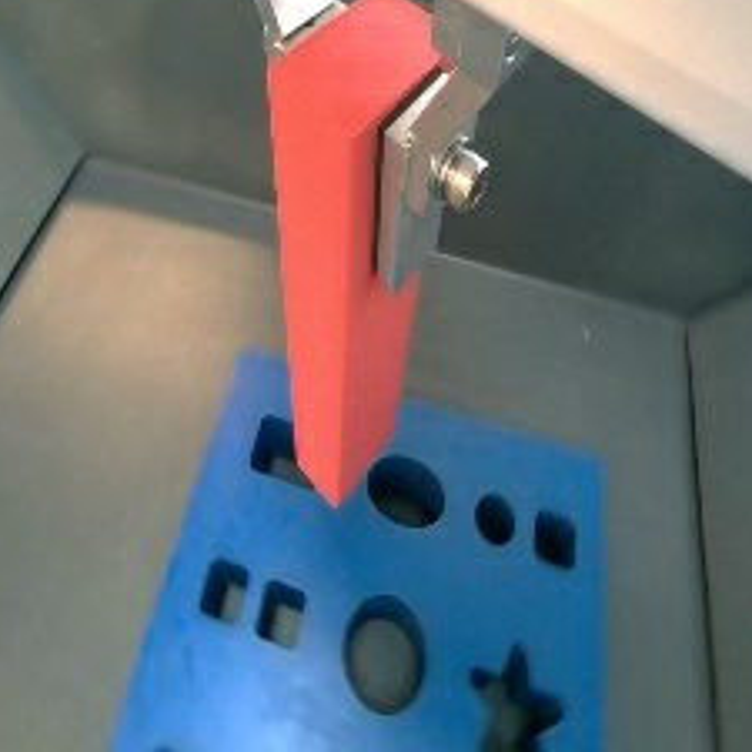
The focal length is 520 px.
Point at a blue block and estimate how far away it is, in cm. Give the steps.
Position in the image: (452, 603)
Edges: (175, 553), (599, 553)
Size in the image = 599 − 175 = 424 px
Physical size ≈ 23.4 cm
Distance from the camera = focal length × physical size / size in the image = 520 × 23.4 / 424 = 28.7 cm
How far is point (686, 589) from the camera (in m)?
0.322
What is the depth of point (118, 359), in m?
0.401
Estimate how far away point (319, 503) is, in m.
0.299
